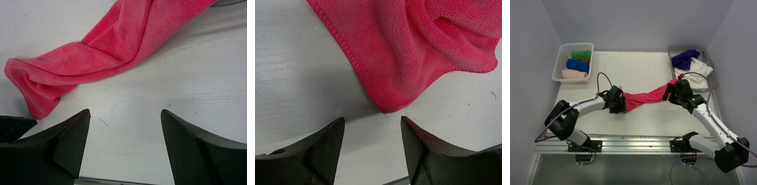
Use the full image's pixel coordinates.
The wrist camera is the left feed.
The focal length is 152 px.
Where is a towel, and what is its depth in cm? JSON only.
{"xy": [96, 65], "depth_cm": 26.8}
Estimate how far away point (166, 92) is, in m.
0.259
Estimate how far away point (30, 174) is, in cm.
6.2
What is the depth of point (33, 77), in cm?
30.2
